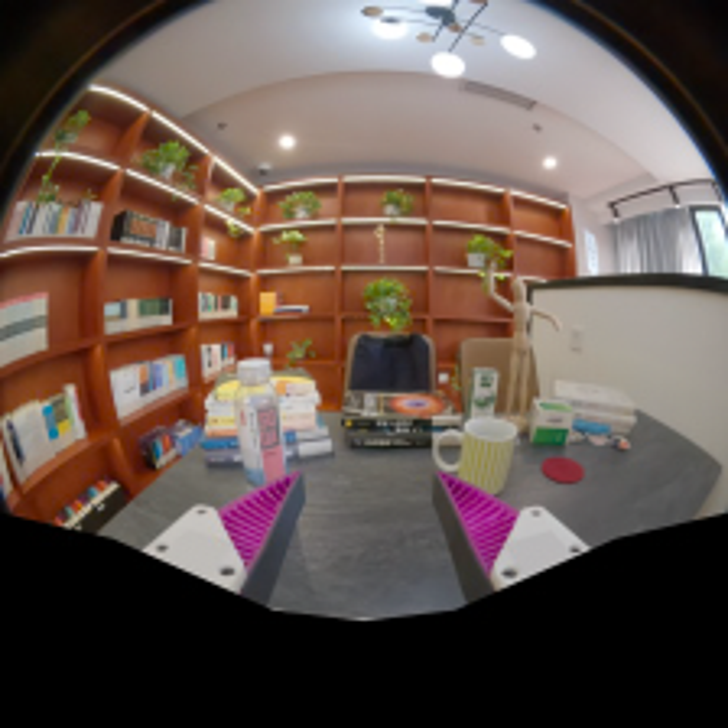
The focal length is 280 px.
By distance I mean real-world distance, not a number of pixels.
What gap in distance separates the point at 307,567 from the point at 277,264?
284.5 centimetres

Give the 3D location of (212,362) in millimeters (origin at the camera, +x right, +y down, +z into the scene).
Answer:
(-1296, -1, 2163)

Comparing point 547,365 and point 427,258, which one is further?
point 427,258

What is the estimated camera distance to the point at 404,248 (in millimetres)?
2502

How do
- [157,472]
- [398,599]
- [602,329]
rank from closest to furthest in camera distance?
[398,599] < [602,329] < [157,472]

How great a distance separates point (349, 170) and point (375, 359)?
211.1 centimetres

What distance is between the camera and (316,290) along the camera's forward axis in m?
2.684

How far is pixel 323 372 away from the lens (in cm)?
280.2

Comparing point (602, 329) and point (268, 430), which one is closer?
point (268, 430)

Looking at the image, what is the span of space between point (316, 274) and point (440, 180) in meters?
1.514

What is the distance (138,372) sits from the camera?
1.270 metres

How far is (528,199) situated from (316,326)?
255.6 cm

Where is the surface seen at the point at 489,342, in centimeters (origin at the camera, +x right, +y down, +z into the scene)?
(54.3, -8.6, 117.0)

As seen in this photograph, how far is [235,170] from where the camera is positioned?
1891 millimetres

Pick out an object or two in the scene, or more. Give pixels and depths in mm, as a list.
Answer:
- table [365,521]: 312 mm

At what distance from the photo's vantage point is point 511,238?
221.6 centimetres

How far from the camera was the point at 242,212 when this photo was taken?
2.169 metres

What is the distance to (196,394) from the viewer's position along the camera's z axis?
5.873 ft
